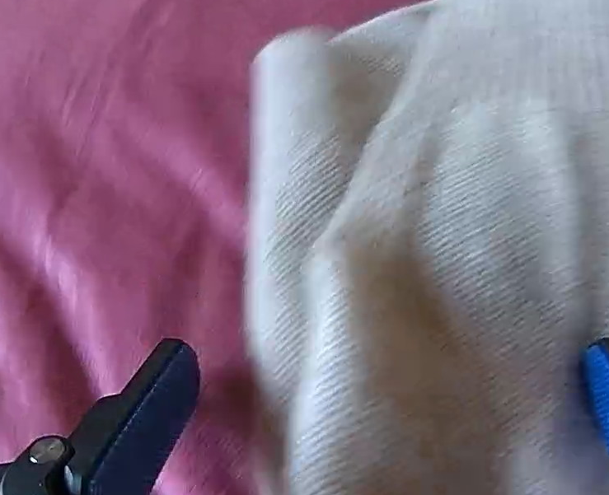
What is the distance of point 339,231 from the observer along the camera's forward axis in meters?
0.14

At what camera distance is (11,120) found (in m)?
0.23

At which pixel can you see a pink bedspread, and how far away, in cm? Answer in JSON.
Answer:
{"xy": [63, 66], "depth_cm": 24.4}

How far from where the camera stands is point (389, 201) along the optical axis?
140 millimetres

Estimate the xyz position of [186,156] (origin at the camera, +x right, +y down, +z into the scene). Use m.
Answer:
(-0.046, -0.034, 0.193)

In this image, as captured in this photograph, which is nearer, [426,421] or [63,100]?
[426,421]

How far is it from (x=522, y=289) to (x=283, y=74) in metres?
0.12

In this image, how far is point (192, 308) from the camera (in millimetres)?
159

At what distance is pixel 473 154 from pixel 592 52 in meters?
0.07

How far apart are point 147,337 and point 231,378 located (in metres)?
0.03

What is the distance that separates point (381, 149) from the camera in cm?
15.3

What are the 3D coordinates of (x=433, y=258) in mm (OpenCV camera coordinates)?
(33, 3, 129)

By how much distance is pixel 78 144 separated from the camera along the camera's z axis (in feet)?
0.68

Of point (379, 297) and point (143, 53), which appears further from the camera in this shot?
point (143, 53)

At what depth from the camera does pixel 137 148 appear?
0.20 meters

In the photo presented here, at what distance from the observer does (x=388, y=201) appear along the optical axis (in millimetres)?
140

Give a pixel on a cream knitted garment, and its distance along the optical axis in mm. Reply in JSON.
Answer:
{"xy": [559, 166], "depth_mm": 132}

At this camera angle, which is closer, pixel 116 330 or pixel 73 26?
pixel 116 330

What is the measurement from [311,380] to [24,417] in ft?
0.35
